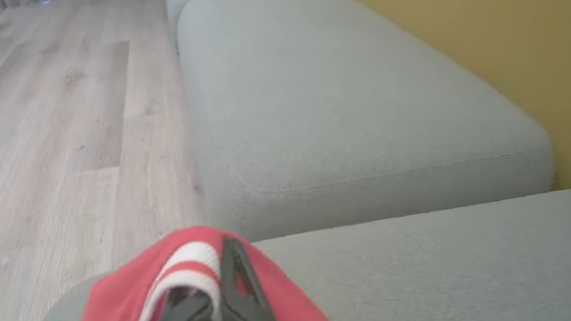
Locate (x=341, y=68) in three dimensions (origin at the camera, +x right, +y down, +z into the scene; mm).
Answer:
(106, -178, 785)

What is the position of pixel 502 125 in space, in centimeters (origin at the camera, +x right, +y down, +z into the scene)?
(34.6, -5.2, 67.1)

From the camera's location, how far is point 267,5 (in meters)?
1.142

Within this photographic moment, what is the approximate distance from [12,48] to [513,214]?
102.86 inches

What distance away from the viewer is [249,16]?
42.22 inches

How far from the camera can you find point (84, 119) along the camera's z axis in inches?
53.72

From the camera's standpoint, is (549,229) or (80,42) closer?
(549,229)

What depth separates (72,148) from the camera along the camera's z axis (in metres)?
1.209

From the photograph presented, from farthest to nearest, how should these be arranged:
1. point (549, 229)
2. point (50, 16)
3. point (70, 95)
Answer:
point (50, 16)
point (70, 95)
point (549, 229)

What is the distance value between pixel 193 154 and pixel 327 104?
62.3cm

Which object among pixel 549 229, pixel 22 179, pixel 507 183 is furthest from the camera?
pixel 22 179

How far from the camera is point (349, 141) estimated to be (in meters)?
0.609

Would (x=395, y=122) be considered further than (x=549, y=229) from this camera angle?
Yes

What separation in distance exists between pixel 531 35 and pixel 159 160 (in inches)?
37.32

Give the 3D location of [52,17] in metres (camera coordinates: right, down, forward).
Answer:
(-1.679, -1.061, 2.539)

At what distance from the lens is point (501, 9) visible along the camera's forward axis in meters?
0.817

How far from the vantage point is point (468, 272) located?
15.20 inches

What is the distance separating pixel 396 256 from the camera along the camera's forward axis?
1.336 ft

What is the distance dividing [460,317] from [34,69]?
2167 millimetres

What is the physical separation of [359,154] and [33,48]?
7.472 ft

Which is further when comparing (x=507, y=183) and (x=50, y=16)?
(x=50, y=16)

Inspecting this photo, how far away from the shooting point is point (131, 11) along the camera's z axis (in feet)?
8.356

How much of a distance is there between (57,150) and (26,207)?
305mm
